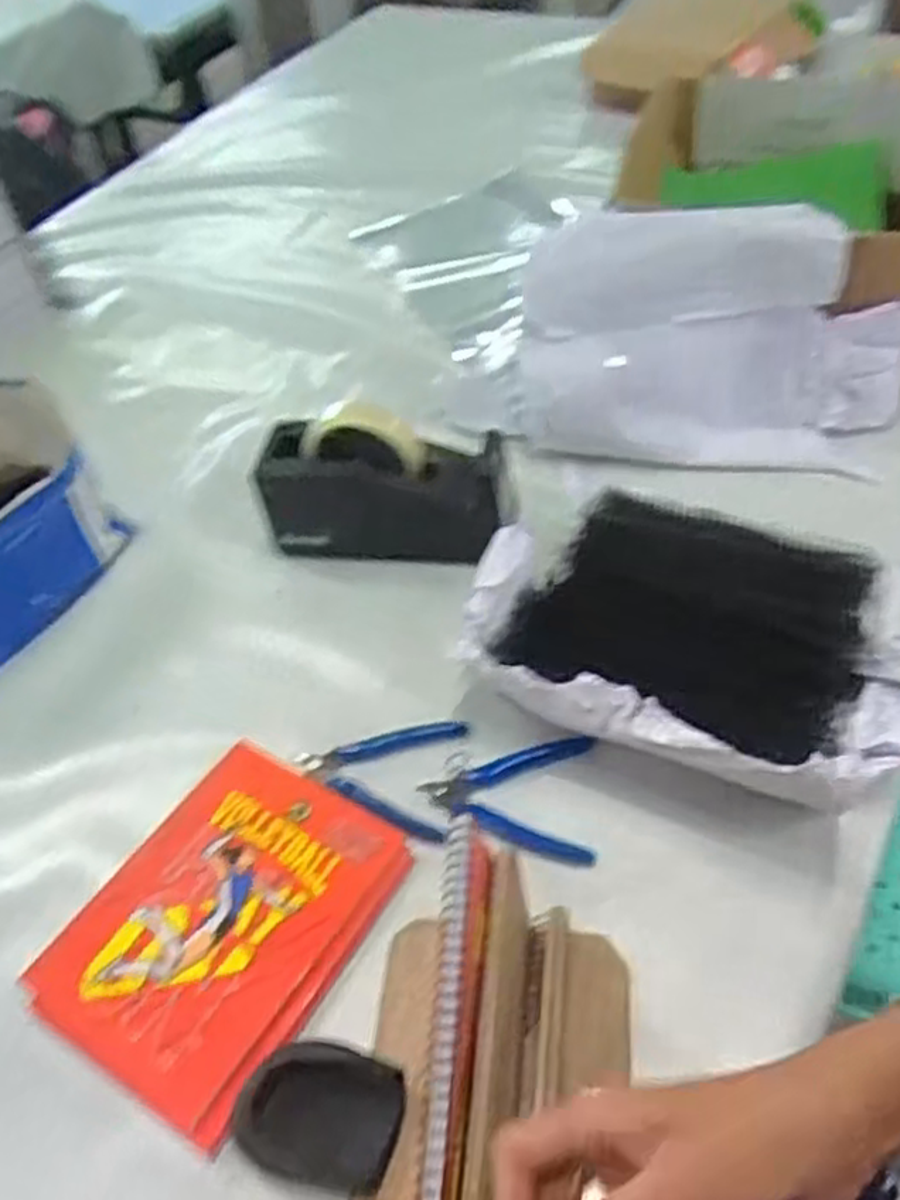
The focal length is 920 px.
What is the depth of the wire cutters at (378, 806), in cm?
64.9
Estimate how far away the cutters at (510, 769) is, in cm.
61.8
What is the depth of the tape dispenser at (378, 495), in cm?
77.0
